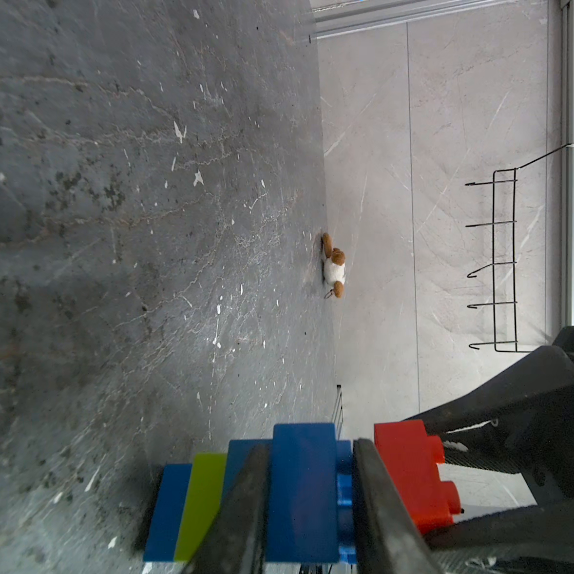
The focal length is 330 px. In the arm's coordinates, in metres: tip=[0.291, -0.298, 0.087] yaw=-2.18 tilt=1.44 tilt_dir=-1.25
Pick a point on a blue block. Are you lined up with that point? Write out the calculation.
Blue block: pixel (174, 486)
Spot straight below the gripper: (311, 464)
Offset right in the image ≈ 0.038 m, ignoring height (the point only appears left of the landing spot because of the viewpoint)
Offset up in the image ≈ -0.010 m
Image right, in the arm's axes = (cos(yaw), sin(yaw)) = (cos(-2.18), sin(-2.18)) = (-0.572, -0.820)
Image up, in the arm's axes = (-sin(yaw), cos(yaw)) = (0.820, -0.572)
Move = offset right · image right + offset up · image up = 0.038 · (-0.572, -0.820) + (-0.010) · (0.820, -0.572) = (-0.030, -0.025) m
Goal = tip + move = (0.291, -0.298) + (-0.030, -0.025) = (0.261, -0.323) m
Length of the move = √((-0.030)² + (-0.025)²) = 0.039 m
Lined up (within 0.02 m)? 0.039 ≥ 0.02, so no
